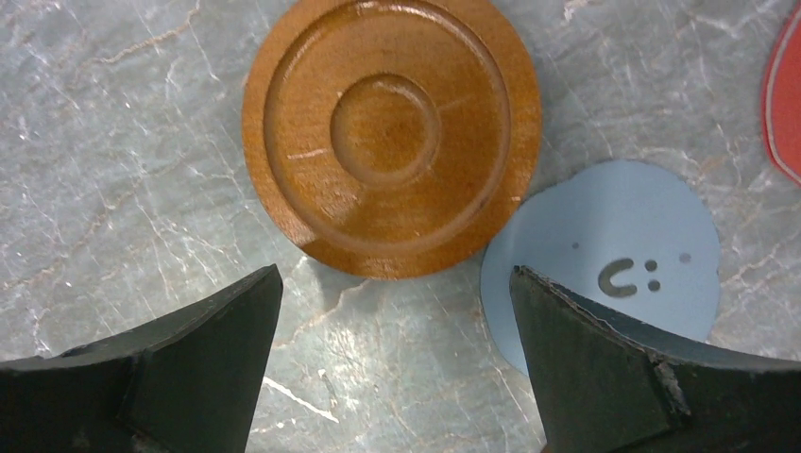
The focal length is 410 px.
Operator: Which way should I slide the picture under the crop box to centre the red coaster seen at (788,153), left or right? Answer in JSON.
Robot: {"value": "left"}
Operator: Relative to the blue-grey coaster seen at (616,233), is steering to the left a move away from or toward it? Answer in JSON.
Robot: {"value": "away from"}
